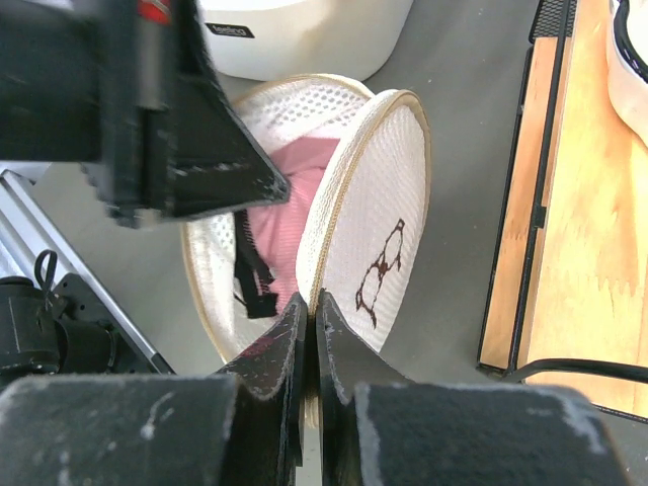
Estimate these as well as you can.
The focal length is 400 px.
Out of the spot at pixel x=335, y=177 and the spot at pixel x=351, y=346, closest to the camera is the spot at pixel x=351, y=346.
The direct distance between the spot at pixel x=54, y=343 and the spot at pixel x=352, y=233 works out to 293 mm.
The range from the camera to the spot at pixel x=590, y=44 is 179 mm.
The spot at pixel x=397, y=282 is at a depth of 205 mm.
